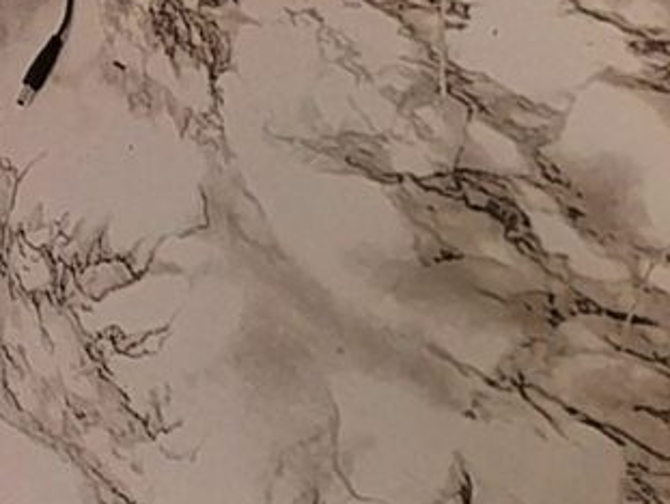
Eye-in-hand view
**Kindly provide the distance between the surface at 627,289 and the surface at 470,76. Answer in meters. Digits only.**
0.084

**How much distance separates the camera from the surface at 608,93? Answer in meters. Digits only.**
0.199

**Estimate the camera's range to the surface at 627,289. Answer in meters. Digits only.**
0.176

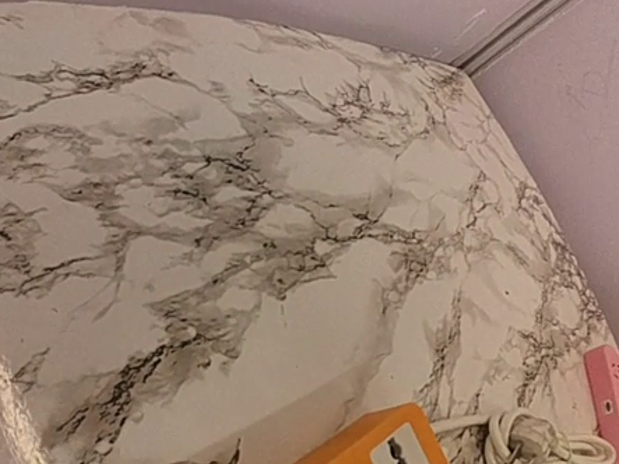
**Kindly provide the distance between the surface at 37,313 and the surface at 513,239. Answer in meters. Digits only.**
0.453

**How much distance separates the camera from the surface at 144,71? Answer in meters. Digits only.**
0.265

**Estimate the camera's range to the surface at 513,239. Answer in meters. Digits only.**
0.476

